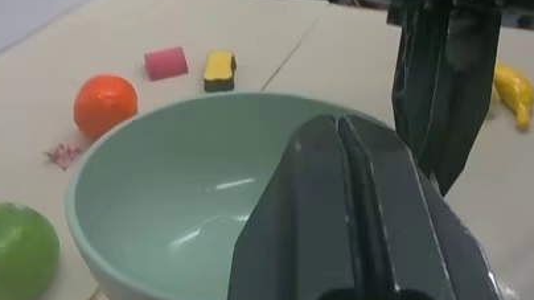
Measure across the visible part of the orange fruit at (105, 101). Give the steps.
True size ≈ 6.5 cm
Edge pixels: (74, 121), (131, 85)
Apparent size = sqrt((131 - 74)^2 + (121 - 85)^2) = 67 px
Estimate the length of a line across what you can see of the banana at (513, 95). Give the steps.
True size ≈ 3.6 cm
Edge pixels: (503, 102), (532, 84)
Apparent size = sqrt((532 - 503)^2 + (102 - 84)^2) = 34 px
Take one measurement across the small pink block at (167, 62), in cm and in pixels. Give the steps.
True size ≈ 5.0 cm
Edge pixels: (145, 68), (185, 58)
Apparent size = sqrt((185 - 145)^2 + (68 - 58)^2) = 41 px
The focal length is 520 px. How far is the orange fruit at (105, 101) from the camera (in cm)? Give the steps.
Depth = focal length * true size / apparent size = 520 * 6.5 / 67 = 50.4 cm
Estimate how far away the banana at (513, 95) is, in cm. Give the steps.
Depth = focal length * true size / apparent size = 520 * 3.6 / 34 = 55.1 cm
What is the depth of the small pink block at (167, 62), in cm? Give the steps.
Depth = focal length * true size / apparent size = 520 * 5.0 / 41 = 63.4 cm
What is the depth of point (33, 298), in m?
0.347
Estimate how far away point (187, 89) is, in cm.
62.8
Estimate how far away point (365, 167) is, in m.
0.071
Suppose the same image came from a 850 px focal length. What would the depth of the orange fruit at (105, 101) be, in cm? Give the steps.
Depth = focal length * true size / apparent size = 850 * 6.5 / 67 = 82.5 cm
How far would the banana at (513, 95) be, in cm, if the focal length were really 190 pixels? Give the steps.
Depth = focal length * true size / apparent size = 190 * 3.6 / 34 = 20.1 cm
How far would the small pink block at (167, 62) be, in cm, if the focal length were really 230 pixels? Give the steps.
Depth = focal length * true size / apparent size = 230 * 5.0 / 41 = 28.0 cm
